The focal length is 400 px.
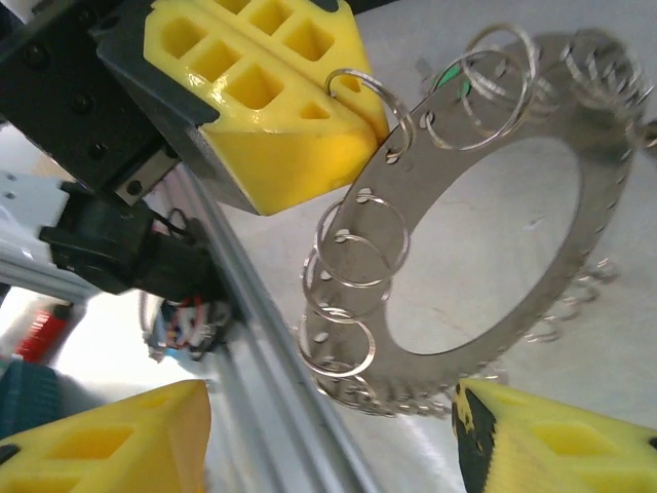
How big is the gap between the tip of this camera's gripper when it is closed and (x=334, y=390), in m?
0.035

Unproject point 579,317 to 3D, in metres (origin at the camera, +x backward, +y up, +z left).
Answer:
(-0.188, -0.033, -0.120)

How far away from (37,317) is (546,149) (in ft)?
2.633

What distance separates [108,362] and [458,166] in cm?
56.3

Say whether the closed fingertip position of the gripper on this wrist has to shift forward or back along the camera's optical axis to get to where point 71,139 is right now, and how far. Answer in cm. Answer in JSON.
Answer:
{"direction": "forward", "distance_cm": 2.4}

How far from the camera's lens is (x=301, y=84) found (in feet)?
0.299

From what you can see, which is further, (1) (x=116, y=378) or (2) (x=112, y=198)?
(1) (x=116, y=378)

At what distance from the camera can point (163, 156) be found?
0.476ft

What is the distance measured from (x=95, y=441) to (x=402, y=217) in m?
0.080

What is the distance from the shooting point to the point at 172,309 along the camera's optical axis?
17.66 inches

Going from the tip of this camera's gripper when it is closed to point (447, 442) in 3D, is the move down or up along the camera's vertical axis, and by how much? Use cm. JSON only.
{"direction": "down", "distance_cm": 6.4}

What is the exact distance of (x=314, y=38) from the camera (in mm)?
100

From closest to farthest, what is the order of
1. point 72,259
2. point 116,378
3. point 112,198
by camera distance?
1. point 112,198
2. point 72,259
3. point 116,378

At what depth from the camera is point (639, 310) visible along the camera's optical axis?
17.3cm

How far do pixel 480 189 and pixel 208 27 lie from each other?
0.201 metres

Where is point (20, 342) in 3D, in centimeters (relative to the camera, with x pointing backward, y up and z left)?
(-70.4, -16.7, 53.5)

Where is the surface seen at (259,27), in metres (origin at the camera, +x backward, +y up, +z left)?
(-0.100, 0.055, 0.016)

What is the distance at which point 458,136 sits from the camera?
95 millimetres

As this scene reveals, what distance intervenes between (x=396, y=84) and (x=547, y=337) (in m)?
0.248

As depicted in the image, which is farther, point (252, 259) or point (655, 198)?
point (252, 259)

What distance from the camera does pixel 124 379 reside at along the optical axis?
1.565 ft

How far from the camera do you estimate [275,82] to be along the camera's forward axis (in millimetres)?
93

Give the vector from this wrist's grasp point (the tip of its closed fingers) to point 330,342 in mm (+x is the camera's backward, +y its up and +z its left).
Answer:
(-21, 8, 0)

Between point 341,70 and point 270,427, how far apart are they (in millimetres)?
266

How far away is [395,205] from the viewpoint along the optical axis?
0.329ft

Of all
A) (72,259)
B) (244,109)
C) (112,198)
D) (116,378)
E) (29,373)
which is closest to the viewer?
(244,109)

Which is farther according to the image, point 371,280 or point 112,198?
point 112,198
